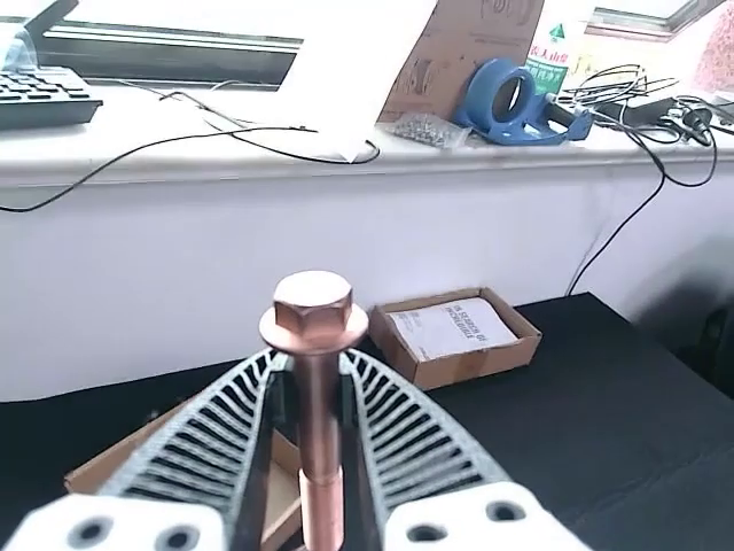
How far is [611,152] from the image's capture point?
77.0 centimetres

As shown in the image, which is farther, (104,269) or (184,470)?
(104,269)

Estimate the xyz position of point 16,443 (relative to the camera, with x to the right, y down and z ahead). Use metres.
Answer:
(-0.327, 0.171, 0.504)

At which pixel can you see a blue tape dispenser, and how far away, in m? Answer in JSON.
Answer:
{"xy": [510, 103], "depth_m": 0.667}

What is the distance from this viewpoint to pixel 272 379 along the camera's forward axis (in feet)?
0.38

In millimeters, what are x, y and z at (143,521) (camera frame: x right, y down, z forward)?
(-29, 35, 71)

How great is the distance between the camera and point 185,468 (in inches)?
3.47

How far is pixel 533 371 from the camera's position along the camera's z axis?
0.77m

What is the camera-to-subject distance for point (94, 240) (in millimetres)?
520

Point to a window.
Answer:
[171,46]

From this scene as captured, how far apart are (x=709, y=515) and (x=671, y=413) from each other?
18.1cm

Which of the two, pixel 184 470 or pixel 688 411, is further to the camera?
pixel 688 411

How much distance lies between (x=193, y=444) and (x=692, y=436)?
0.82 meters

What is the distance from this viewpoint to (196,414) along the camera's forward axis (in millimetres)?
101

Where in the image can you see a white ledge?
(137, 140)

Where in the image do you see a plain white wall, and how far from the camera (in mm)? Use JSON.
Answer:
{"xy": [171, 264], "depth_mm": 572}

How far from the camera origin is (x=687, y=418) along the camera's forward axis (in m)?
0.75

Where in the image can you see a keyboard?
(40,98)

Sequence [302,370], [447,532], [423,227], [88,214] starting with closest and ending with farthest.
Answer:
[447,532] < [302,370] < [88,214] < [423,227]

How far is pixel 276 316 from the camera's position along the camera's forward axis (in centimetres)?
11.5

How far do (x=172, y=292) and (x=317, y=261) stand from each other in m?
0.18

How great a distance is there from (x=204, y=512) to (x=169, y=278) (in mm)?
538
